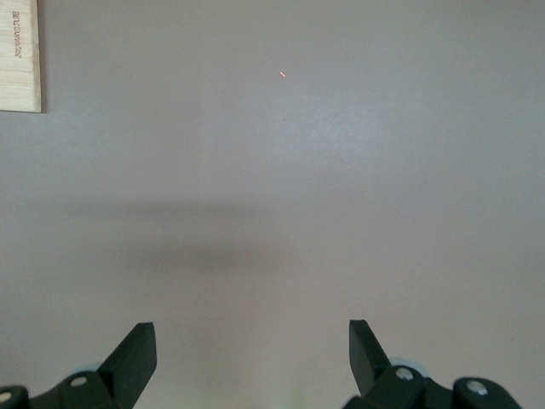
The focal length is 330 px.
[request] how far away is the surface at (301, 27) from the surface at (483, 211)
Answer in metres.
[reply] About 0.457m
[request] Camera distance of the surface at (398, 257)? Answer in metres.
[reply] About 0.604m
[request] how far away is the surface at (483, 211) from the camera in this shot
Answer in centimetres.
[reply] About 59.2cm
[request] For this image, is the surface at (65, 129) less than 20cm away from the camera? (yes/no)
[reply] No
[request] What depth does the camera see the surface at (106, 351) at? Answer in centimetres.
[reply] About 62.9cm
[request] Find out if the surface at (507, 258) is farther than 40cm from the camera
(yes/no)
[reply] Yes
